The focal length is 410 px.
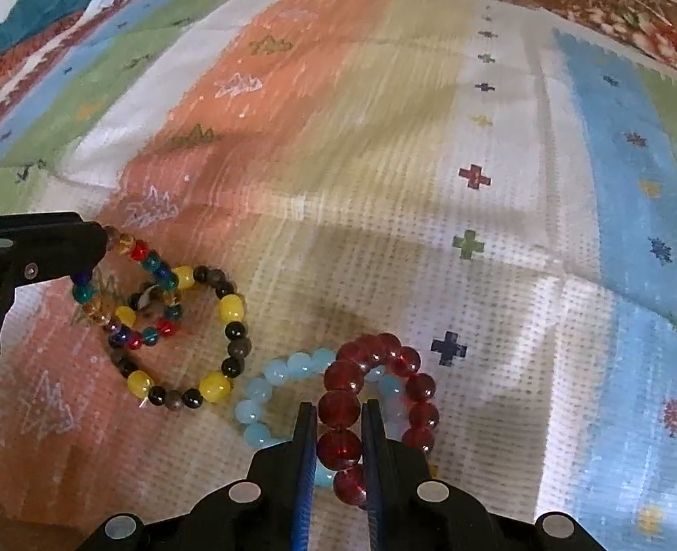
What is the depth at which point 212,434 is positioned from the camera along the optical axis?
16.5cm

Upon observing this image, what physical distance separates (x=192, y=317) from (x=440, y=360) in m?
0.123

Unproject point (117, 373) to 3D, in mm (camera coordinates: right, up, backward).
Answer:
(-113, -47, -180)

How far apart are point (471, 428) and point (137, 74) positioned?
1.296ft

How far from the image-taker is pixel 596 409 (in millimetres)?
157

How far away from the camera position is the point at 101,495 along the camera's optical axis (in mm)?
147

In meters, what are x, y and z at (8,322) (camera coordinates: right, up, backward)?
(-0.206, -0.022, -0.189)

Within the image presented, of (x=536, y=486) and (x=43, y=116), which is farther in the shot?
(x=43, y=116)

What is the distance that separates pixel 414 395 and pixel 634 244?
18.1cm

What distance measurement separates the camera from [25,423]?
158mm

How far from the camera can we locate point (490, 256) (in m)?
0.199

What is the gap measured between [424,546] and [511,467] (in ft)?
0.350

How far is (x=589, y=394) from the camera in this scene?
0.160m

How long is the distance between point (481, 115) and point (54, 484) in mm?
350

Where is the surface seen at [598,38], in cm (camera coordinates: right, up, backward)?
(33.5, 32.5, -38.3)

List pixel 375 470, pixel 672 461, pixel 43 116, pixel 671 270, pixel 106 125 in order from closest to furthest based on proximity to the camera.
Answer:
pixel 375 470
pixel 672 461
pixel 671 270
pixel 106 125
pixel 43 116

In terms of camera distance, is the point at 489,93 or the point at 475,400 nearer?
the point at 475,400

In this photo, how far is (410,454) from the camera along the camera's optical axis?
3.57 inches

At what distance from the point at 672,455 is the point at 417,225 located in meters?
0.190

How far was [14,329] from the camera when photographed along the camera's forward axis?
186 millimetres

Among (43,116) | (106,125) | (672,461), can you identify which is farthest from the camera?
(43,116)

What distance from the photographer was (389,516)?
0.069m

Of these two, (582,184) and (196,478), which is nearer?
(196,478)
